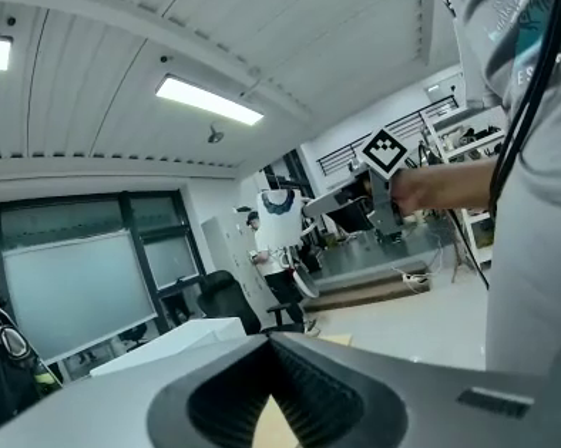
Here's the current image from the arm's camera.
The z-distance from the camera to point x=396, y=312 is 2.20 m.
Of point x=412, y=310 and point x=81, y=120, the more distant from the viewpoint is point x=412, y=310.
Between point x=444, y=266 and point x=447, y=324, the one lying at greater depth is point x=444, y=266.
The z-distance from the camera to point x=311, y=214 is 0.35 m.
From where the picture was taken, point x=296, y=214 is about 0.34 m away.
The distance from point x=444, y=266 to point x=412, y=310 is 0.96 m.
